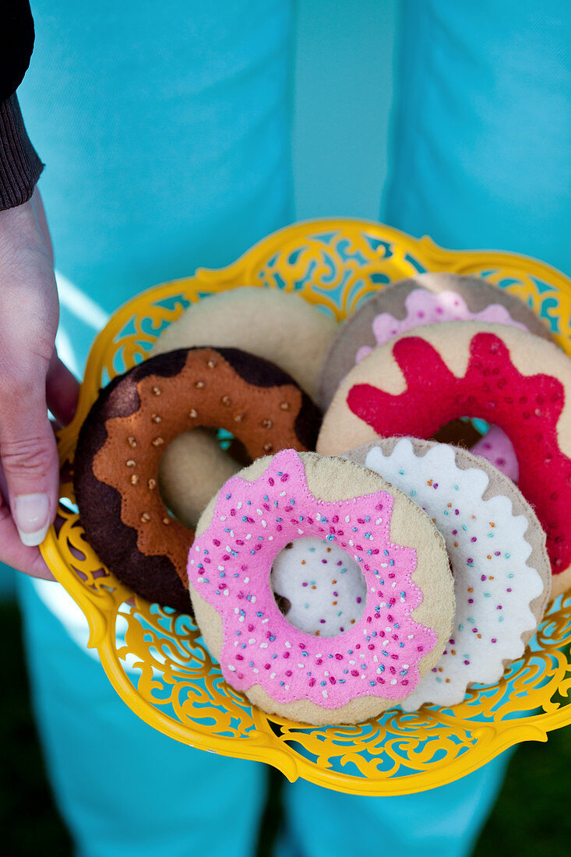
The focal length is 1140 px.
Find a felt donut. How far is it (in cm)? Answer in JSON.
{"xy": [363, 540], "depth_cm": 36.6}
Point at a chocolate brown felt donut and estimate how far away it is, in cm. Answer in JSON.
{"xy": [146, 438], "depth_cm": 41.3}
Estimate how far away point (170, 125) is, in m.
0.47
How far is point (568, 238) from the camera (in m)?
0.50
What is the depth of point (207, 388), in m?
0.42
